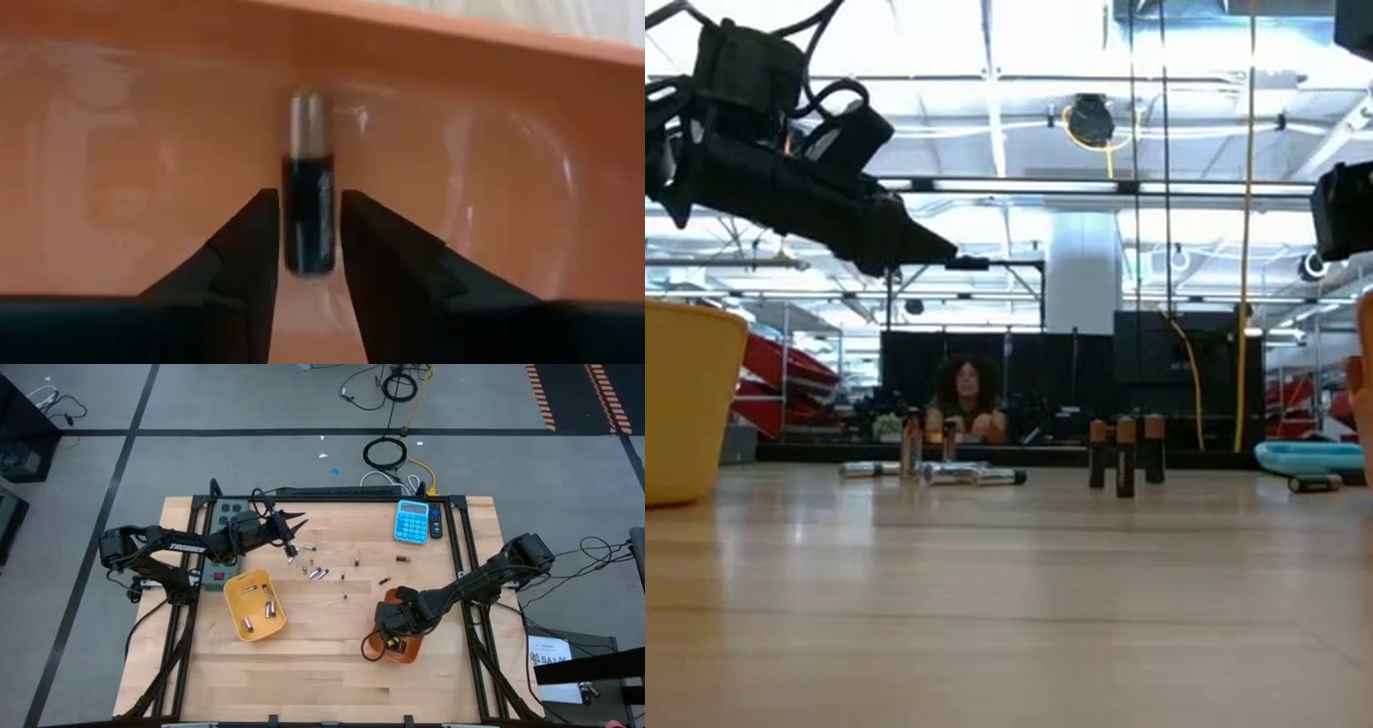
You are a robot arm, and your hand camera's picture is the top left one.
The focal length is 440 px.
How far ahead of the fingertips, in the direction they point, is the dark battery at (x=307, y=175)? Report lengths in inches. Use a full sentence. In the pointing direction, the distance still to close between the jaws and the dark battery at (x=307, y=175) is 0.4 inches.
